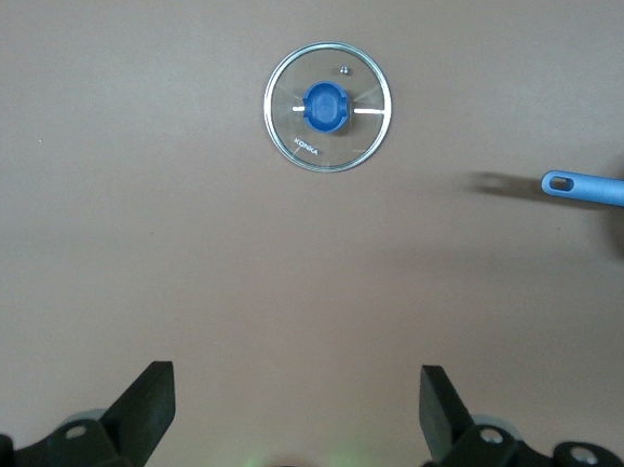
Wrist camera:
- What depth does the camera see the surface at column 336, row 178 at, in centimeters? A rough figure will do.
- 59 cm.
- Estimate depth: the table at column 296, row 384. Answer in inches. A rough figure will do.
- 26 in.
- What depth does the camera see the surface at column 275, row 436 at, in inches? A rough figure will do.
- 27 in.
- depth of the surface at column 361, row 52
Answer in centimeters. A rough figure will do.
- 55 cm.
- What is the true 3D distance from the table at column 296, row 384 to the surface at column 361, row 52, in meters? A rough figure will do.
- 0.50 m.
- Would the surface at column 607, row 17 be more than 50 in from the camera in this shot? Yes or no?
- No.
